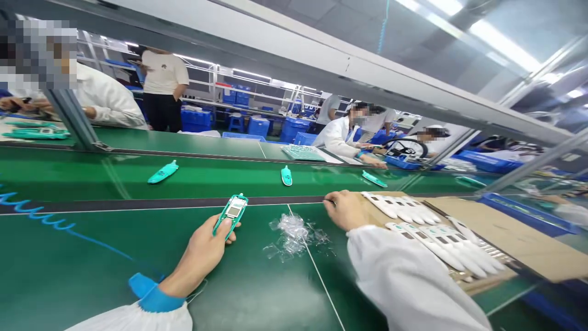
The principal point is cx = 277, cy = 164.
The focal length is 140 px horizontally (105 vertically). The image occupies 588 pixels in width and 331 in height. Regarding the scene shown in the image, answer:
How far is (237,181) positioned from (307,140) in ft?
4.225

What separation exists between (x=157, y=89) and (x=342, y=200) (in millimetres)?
2359

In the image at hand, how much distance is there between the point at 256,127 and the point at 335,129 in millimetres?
2449

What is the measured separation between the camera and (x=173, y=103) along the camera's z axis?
1.860 metres

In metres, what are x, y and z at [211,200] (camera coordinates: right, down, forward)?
(-0.187, 0.133, 0.402)

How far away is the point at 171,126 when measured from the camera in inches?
85.13

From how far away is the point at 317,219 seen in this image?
424 millimetres

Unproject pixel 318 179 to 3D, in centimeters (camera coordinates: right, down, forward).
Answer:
(42.2, 20.1, 145.7)

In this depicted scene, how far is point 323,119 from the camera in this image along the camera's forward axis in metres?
2.650

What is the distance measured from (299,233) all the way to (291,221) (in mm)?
41

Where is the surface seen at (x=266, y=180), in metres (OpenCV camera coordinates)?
(-0.117, 0.204, 1.447)

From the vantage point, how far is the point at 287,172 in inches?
24.56

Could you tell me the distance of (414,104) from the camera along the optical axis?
0.600 metres

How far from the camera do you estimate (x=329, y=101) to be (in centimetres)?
249.9

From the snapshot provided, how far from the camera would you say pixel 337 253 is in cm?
33.5

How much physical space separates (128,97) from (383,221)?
1332mm

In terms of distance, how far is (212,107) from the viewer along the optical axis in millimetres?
3252
